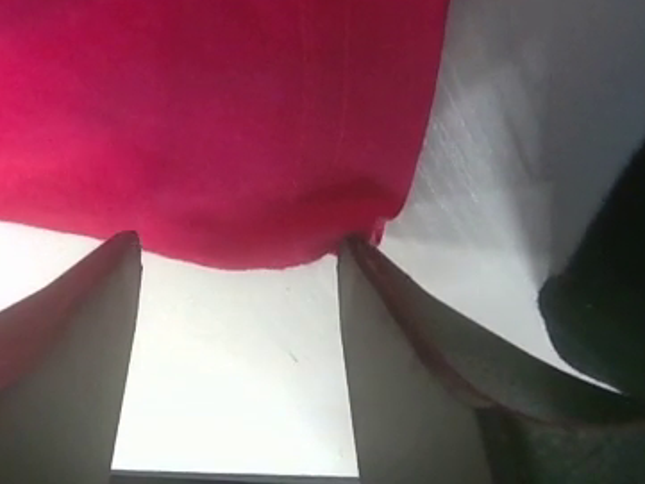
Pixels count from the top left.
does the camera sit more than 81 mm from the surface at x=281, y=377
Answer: yes
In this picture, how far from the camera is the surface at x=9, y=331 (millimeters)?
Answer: 88 mm
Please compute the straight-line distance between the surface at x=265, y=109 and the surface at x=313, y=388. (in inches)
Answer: 3.9 in
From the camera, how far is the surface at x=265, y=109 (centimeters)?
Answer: 13.0 cm
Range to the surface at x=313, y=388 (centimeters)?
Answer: 20.2 cm
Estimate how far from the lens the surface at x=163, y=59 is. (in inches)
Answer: 4.9 in
